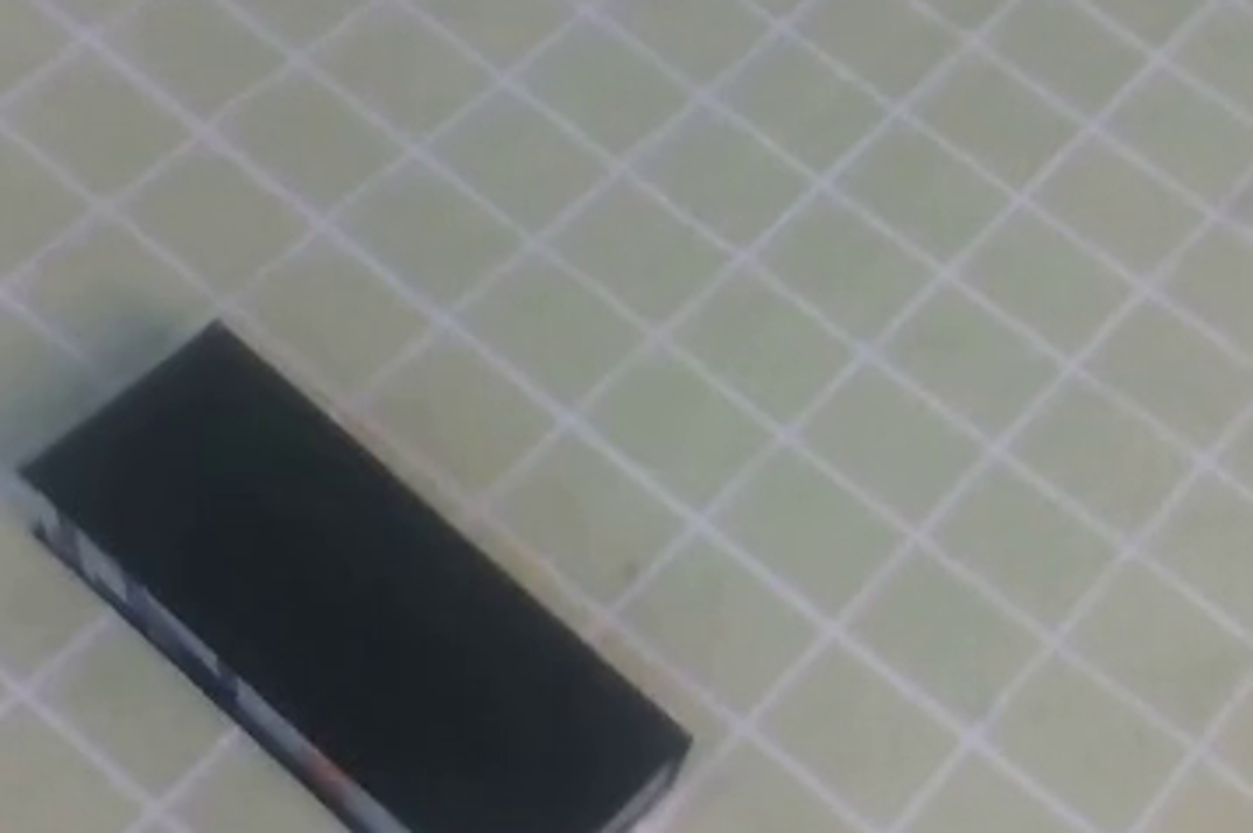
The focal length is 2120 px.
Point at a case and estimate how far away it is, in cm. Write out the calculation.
Position in the image: (355, 628)
Endpoints: (249, 731), (447, 519)
Size in pixels = sqrt((447 - 249)^2 + (731 - 519)^2) = 290 px
True size: about 7.3 cm
Distance from the camera = focal length * true size / size in pixels = 2120 * 7.3 / 290 = 53.4 cm
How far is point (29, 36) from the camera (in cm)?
65.8
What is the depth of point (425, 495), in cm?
59.6
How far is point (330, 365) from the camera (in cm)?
61.3
